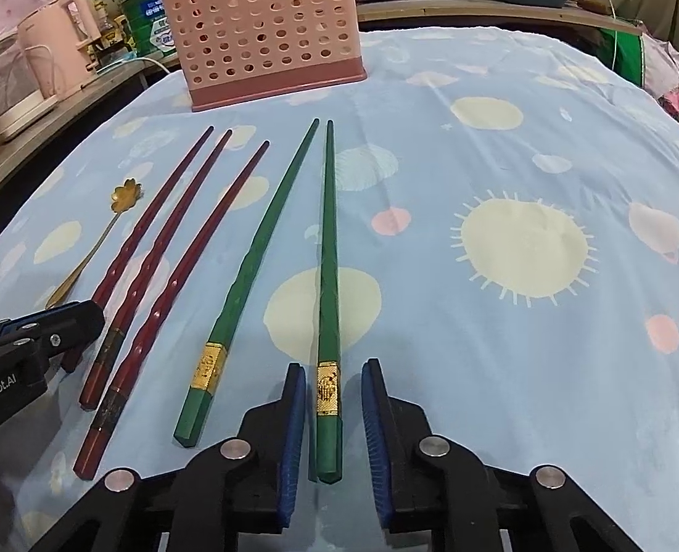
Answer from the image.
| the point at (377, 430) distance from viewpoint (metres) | 0.088 |
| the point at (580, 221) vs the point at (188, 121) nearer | point at (580, 221) |
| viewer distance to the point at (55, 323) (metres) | 0.129 |
